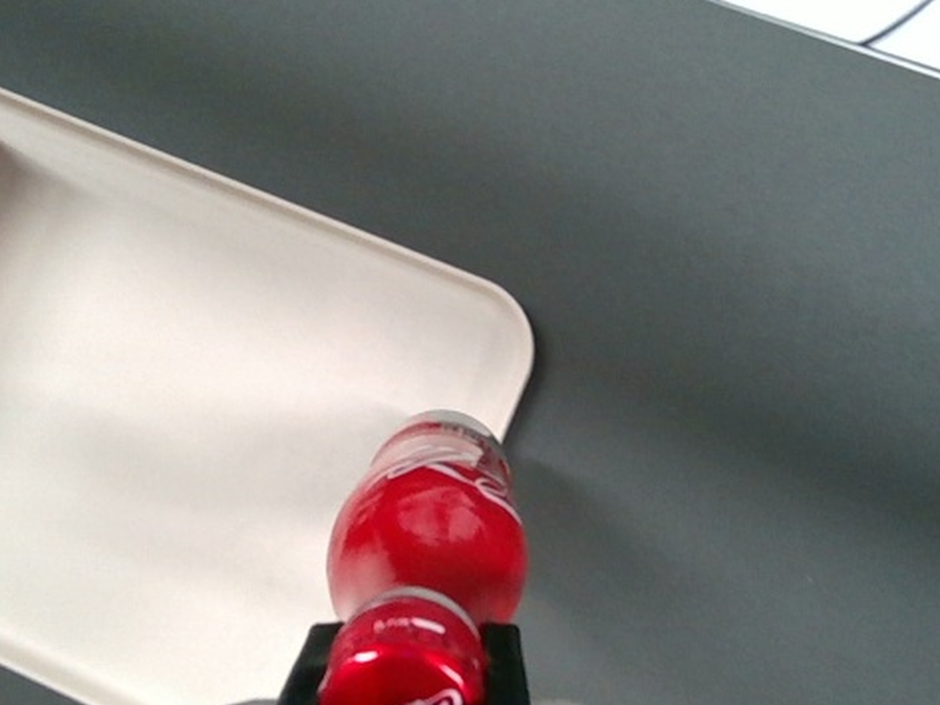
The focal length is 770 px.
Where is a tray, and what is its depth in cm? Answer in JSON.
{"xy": [185, 443], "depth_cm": 37.5}
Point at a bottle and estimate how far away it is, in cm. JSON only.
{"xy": [424, 543], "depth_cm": 17.4}
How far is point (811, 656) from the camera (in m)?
0.354
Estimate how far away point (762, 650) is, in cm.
35.5
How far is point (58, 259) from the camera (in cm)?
38.2
